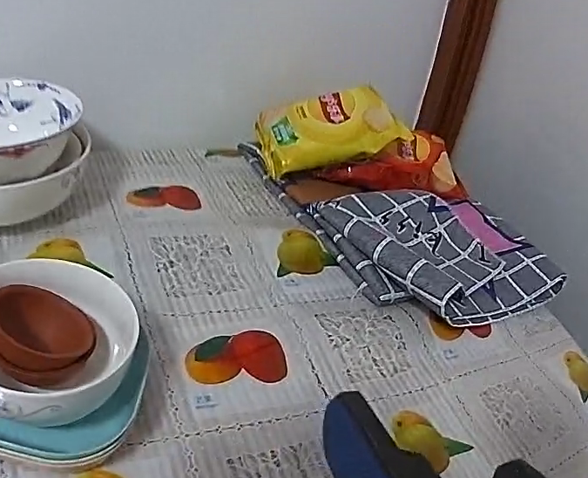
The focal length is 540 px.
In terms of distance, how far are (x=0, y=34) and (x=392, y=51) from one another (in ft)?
1.847

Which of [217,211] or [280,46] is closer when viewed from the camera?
[217,211]

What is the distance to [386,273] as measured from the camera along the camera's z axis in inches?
20.45

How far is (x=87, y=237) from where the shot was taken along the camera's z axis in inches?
18.92

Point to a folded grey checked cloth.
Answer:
[434, 254]

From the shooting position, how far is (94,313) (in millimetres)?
339

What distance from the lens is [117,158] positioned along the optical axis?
2.074ft

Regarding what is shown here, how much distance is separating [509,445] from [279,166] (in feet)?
1.308

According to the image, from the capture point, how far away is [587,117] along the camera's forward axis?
659mm

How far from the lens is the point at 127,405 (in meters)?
0.310

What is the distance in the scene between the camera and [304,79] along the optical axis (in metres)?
0.745

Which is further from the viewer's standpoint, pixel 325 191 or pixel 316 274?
pixel 325 191

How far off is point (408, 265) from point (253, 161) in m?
0.288

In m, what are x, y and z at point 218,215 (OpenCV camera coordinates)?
(-0.082, -0.026, 0.578)

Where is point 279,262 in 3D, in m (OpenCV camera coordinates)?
(-0.015, 0.024, 0.535)

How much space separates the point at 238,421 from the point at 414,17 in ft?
2.193

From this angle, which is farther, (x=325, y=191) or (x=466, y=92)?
(x=466, y=92)

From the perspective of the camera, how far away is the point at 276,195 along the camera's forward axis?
2.114ft
